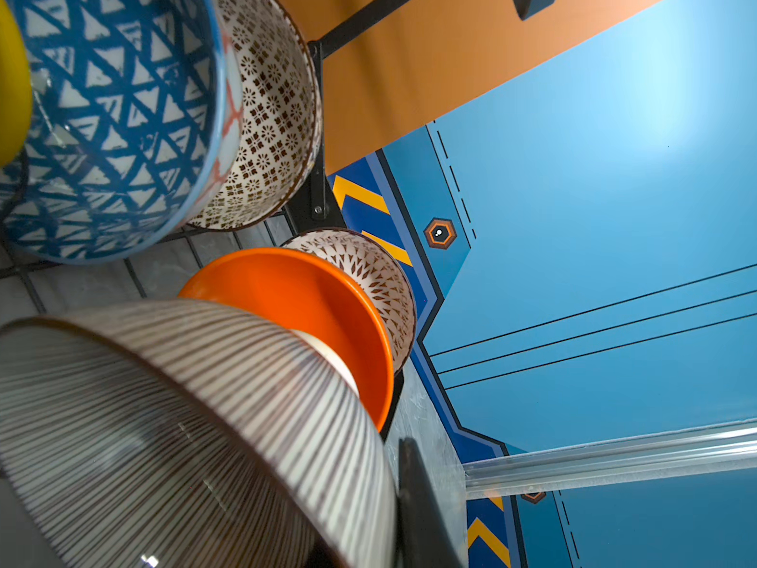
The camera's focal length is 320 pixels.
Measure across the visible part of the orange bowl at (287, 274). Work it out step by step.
Actual size ≈ 9.5 cm
Opposite edges: (222, 258), (392, 371)
Apparent size = √((392 − 222)² + (371 − 258)²) = 204 px
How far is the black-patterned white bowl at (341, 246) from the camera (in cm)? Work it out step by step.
Actual size ≈ 9.2 cm
Opposite edges: (317, 229), (414, 336)
Apparent size = √((414 − 317)² + (336 − 229)²) = 144 px
Depth = focal length × actual size ÷ apparent size = 320 × 9.2 ÷ 144 = 20.4 cm
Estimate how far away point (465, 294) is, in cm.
50.6
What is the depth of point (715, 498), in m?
0.475
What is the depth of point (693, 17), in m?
0.334
